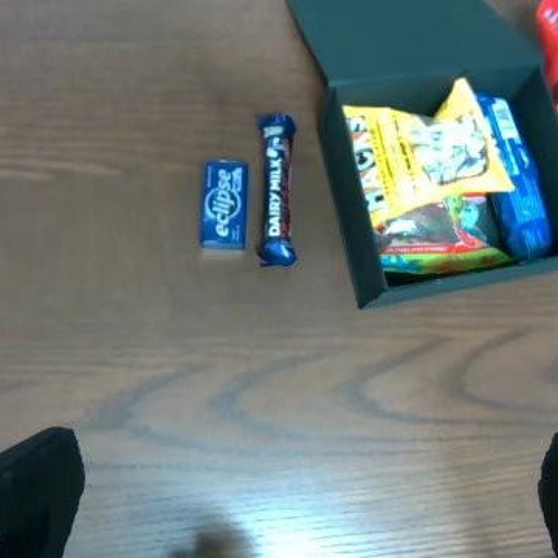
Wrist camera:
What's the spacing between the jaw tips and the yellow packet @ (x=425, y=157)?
39.0 cm

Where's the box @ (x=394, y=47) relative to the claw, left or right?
right

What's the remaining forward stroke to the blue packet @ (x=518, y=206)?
37.0 cm

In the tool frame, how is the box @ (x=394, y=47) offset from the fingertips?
7.9 cm to the right, 6.1 cm up, 43.4 cm forward

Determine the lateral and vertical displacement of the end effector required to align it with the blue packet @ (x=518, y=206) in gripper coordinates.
19.2 cm to the right, 7.0 cm down

